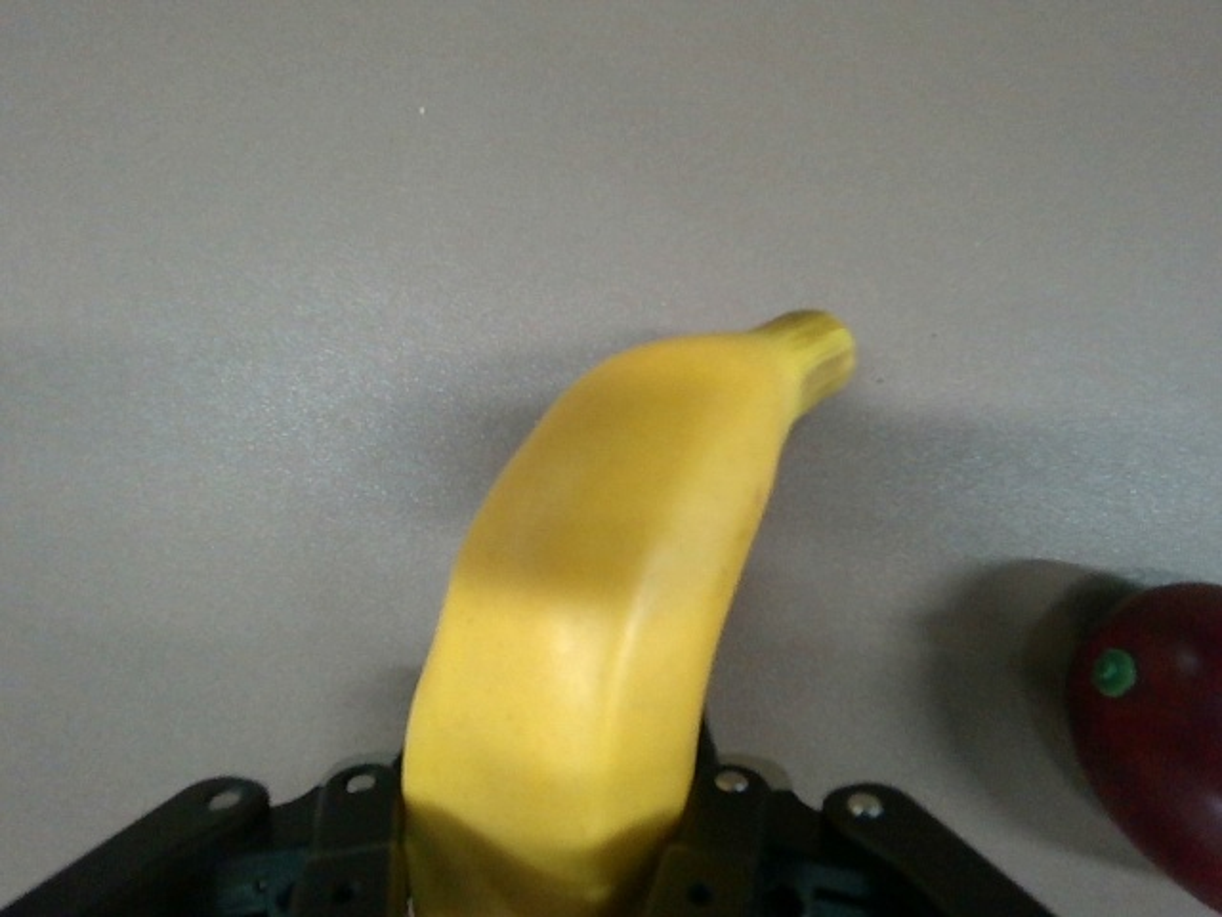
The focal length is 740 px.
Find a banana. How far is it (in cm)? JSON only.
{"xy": [554, 725], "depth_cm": 10.2}
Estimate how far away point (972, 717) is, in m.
0.182
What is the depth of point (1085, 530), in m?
0.180
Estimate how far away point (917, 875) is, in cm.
9.5
